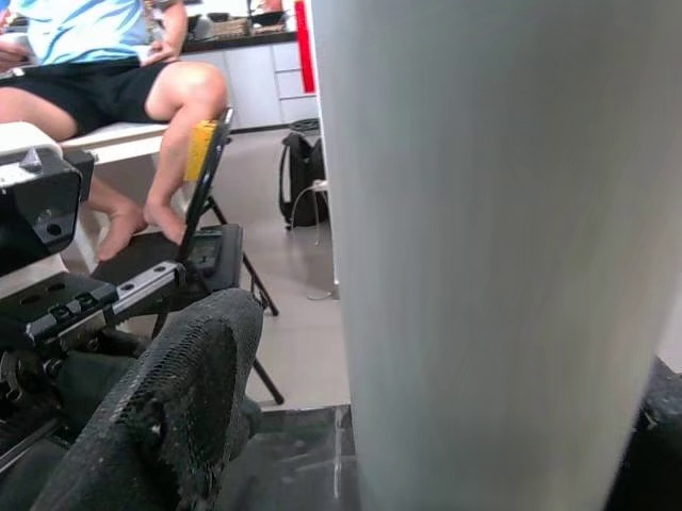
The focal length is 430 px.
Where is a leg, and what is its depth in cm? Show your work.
Location: (188, 95)
Endpoints: (147, 221), (199, 63)
Span in pixels = √((199 - 147)² + (221 - 63)²) = 166 px
Physical span ≈ 37.9 cm
Depth = focal length · physical span / span in pixels = 430 · 37.9 / 166 = 98.2 cm
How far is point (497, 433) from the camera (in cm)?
5.5
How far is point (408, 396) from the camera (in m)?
0.061
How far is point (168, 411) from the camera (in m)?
0.061
